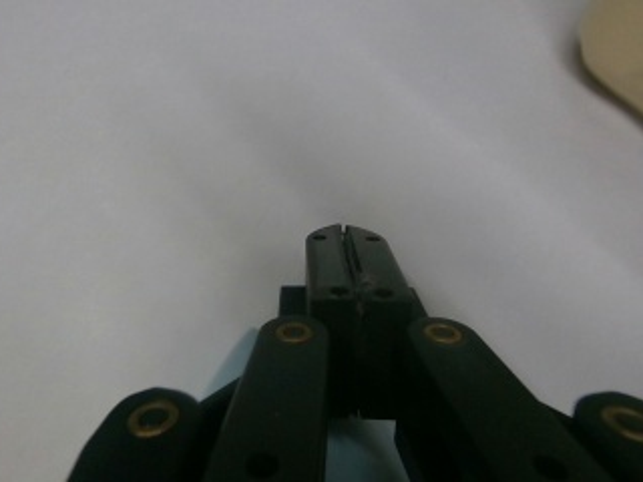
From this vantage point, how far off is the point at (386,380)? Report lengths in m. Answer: Approximately 0.078 m.
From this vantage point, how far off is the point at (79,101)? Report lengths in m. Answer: Approximately 0.131 m.
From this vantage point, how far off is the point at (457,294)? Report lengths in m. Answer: Approximately 0.122 m.
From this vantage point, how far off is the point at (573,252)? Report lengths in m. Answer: Approximately 0.131 m.
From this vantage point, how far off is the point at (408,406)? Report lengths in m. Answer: Approximately 0.071 m.
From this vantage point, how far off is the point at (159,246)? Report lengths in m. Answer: Approximately 0.117 m.
